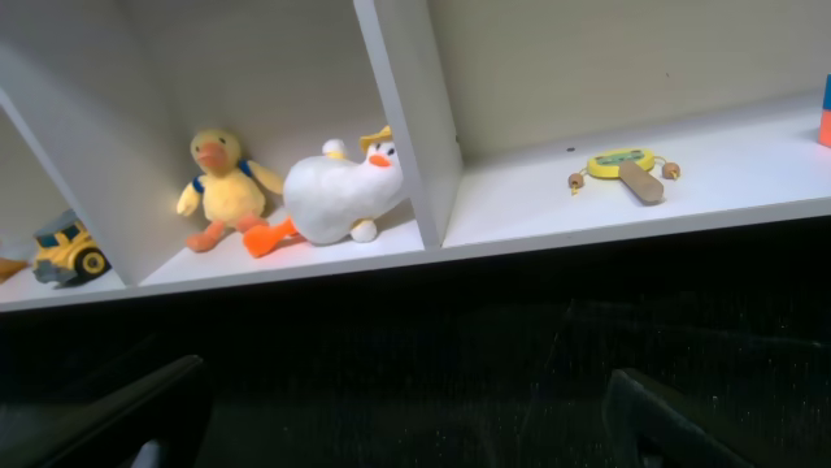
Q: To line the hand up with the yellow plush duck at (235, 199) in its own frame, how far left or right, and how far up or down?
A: 19.8 cm to the left, 10.6 cm down
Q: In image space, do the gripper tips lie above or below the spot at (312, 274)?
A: below
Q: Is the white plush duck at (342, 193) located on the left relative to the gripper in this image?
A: yes
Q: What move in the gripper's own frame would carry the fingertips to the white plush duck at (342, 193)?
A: 6.3 cm to the left, 5.8 cm down, 24.8 cm forward
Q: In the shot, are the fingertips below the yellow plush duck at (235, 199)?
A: yes
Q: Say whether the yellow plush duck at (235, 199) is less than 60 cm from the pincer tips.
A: yes
